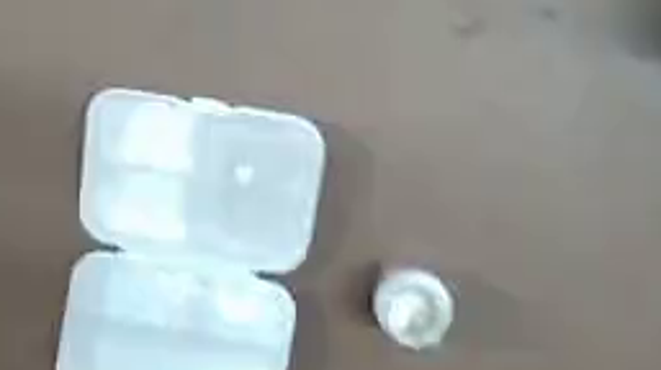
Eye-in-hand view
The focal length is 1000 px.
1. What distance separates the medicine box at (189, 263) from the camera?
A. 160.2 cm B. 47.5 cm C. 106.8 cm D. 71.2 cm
B.
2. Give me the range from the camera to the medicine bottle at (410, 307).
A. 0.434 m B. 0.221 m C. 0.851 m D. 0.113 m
A.
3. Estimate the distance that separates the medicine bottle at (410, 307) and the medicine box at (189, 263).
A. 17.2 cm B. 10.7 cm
B.
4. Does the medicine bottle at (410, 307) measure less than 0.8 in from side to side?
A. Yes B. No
B.
